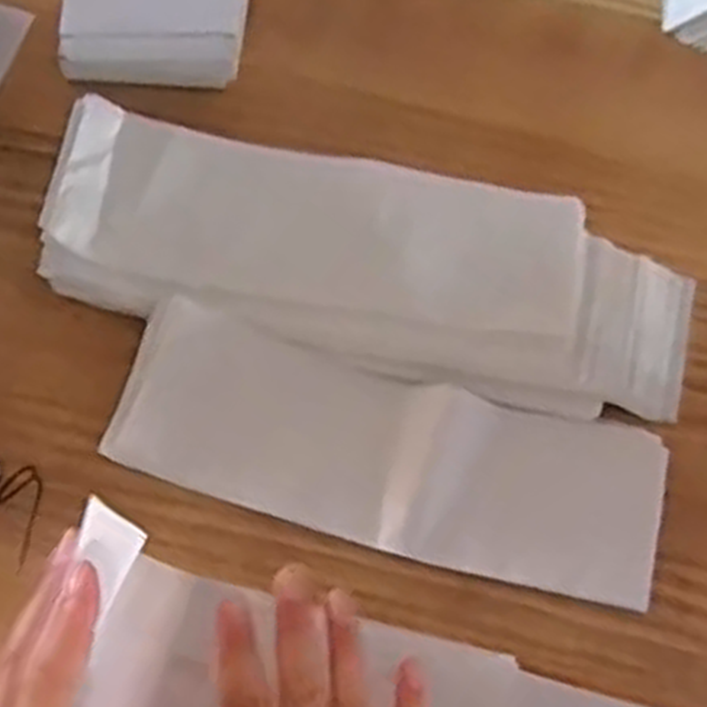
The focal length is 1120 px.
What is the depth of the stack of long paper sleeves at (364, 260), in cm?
53.7
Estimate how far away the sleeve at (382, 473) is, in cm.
51.5
